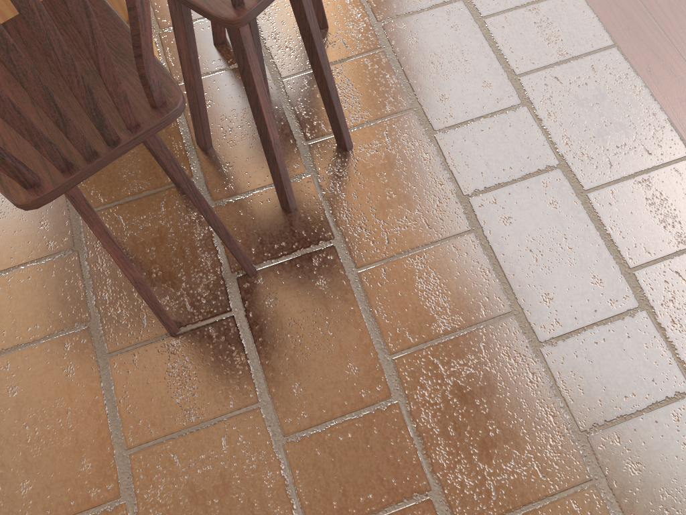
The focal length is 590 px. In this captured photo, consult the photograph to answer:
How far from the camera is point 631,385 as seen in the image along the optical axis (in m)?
1.75

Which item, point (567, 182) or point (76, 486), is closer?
point (76, 486)

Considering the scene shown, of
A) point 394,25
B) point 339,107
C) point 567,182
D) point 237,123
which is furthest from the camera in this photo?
point 394,25

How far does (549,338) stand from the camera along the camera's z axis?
181 centimetres

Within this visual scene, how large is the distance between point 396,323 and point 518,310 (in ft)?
1.25

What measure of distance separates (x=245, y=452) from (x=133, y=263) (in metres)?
0.72

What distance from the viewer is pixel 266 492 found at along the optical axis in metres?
1.67

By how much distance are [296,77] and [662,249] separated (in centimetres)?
140

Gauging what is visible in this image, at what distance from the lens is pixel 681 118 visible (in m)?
2.10

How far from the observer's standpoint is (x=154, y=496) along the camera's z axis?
65.8 inches

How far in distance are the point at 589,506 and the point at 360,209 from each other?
1.11 m

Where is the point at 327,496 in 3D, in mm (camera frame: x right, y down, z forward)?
(-42, 666, 1658)

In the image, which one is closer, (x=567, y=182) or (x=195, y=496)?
(x=195, y=496)

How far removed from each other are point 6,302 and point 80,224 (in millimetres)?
337

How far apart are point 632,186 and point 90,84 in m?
1.70

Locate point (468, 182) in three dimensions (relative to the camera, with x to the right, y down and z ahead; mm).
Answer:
(429, -255, 2029)

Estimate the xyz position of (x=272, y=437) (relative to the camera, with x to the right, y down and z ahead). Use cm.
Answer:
(-21, 52, 172)

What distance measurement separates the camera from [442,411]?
68.4 inches

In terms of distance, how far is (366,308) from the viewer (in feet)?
6.12

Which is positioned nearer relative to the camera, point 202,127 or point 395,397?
point 395,397

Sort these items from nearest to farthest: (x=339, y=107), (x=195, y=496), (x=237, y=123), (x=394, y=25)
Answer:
(x=195, y=496)
(x=339, y=107)
(x=237, y=123)
(x=394, y=25)

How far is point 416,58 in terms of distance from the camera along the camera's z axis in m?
2.24

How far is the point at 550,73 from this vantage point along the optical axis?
219 cm
